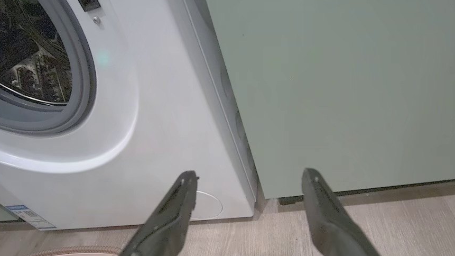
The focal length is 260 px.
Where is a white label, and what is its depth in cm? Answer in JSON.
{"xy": [20, 210], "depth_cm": 61.3}
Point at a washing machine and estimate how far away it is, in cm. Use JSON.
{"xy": [72, 100], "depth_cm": 39.7}
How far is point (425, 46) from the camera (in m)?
0.31
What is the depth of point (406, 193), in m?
0.56
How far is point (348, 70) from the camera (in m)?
0.33
